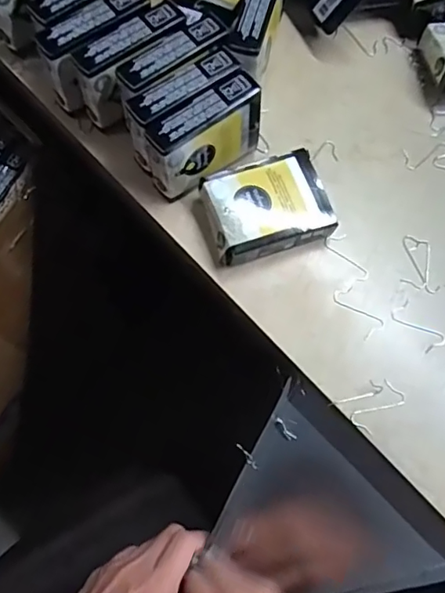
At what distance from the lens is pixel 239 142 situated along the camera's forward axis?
0.333 m

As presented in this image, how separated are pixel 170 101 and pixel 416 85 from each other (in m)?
0.195

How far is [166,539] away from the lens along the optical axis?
373 mm

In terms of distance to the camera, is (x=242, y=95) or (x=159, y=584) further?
(x=159, y=584)

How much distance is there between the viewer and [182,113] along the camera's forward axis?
0.298m

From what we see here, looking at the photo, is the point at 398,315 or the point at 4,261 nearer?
the point at 398,315

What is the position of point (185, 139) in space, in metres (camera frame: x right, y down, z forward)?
(-0.021, -0.088, 0.297)

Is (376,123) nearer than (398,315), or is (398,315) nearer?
(398,315)

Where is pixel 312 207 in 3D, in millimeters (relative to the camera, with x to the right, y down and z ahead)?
(55, -55, 325)

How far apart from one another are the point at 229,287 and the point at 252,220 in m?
0.044

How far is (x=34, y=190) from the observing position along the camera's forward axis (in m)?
0.402

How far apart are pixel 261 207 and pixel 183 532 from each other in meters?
0.235

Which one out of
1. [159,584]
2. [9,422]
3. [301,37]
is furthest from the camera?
[9,422]

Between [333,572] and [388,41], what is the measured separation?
0.387m

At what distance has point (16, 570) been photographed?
0.437m

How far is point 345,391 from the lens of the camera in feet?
1.020

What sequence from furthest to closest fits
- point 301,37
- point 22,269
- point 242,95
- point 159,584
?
1. point 22,269
2. point 301,37
3. point 159,584
4. point 242,95

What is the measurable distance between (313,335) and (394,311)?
0.054 metres

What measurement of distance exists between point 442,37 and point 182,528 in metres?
0.393

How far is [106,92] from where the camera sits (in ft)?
1.061

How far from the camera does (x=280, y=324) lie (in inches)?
12.79

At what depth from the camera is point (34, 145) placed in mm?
415

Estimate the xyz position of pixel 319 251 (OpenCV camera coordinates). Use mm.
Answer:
(63, -30, 342)
